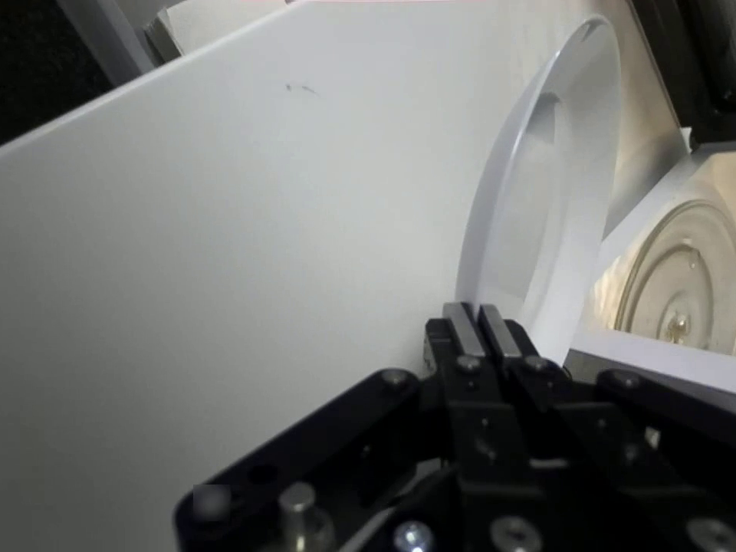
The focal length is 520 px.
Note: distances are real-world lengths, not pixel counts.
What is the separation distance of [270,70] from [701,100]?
0.442m

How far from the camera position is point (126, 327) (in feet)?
0.890

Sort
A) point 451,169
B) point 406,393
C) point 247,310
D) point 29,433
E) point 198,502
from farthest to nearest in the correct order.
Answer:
point 451,169, point 247,310, point 29,433, point 406,393, point 198,502

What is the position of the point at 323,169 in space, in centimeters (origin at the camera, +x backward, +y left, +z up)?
(-32.5, 2.7, 6.6)

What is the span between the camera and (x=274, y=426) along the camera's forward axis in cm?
32.9

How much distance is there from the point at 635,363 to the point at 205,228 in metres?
0.269

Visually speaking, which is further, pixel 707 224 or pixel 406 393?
pixel 707 224

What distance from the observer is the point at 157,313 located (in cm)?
27.9

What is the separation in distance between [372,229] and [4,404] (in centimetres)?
22.3

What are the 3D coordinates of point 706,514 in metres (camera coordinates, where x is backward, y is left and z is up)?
(-0.073, -0.047, -0.033)

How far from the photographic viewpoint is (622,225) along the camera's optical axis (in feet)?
1.661

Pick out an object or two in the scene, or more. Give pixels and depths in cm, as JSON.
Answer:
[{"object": "smooth white countertop", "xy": [192, 268], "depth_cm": 28.7}]

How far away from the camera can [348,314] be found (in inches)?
13.79

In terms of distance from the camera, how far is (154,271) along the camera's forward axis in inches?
10.84

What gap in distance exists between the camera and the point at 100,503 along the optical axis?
0.275 metres

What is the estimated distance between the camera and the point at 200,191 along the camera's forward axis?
0.930 feet

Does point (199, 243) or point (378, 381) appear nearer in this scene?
point (378, 381)

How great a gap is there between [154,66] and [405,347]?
0.275 meters
